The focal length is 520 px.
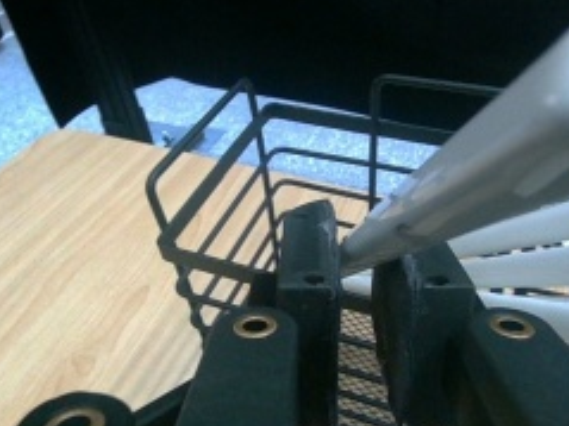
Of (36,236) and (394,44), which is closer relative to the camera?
(36,236)

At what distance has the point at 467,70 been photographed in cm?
105.0

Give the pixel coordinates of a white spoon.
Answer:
[527,132]

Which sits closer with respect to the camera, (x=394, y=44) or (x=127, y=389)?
(x=127, y=389)

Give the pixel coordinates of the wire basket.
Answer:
[217, 182]

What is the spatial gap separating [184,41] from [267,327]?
1389mm

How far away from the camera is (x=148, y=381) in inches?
10.47

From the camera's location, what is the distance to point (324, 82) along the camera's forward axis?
1.229 metres

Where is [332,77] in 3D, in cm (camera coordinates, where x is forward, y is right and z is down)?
(121.0, 11.3, -31.6)

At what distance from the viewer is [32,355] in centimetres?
28.4

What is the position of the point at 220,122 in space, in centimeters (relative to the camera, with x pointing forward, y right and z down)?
(155.9, -18.9, -26.9)

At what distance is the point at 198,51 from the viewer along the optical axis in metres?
1.358

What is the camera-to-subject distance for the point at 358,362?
256mm

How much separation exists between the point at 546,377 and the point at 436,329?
0.71 inches

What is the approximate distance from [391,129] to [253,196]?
0.631ft

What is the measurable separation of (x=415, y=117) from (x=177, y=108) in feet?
2.512

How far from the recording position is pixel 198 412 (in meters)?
0.056

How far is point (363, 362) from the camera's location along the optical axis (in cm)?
25.5

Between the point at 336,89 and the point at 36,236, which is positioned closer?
the point at 36,236
